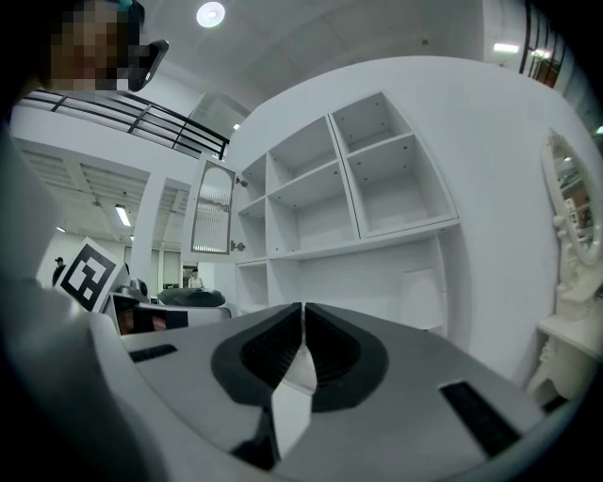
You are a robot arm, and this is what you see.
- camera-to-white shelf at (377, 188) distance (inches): 25.1
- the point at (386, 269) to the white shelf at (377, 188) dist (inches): 15.4
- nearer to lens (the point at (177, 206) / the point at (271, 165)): point at (271, 165)
